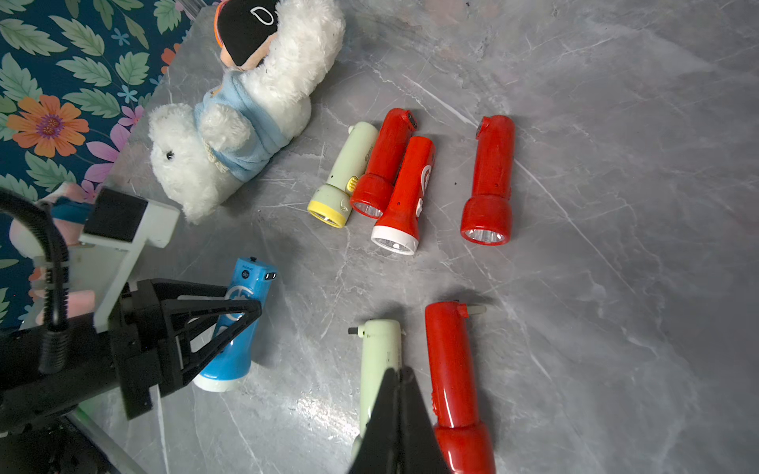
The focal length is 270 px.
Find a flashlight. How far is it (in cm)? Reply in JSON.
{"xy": [486, 218], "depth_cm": 23.4}
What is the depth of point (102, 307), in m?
0.195
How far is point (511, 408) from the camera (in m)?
0.222
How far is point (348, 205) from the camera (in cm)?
30.1
